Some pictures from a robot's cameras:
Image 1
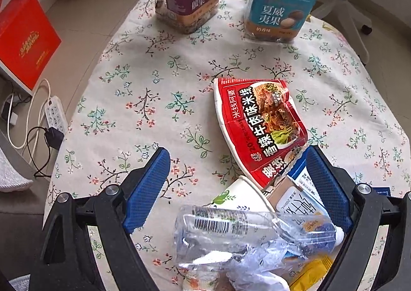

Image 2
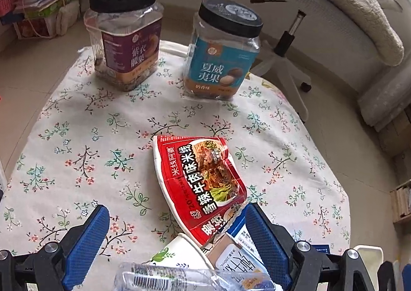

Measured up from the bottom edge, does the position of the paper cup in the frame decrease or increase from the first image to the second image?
decrease

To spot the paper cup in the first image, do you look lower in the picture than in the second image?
no

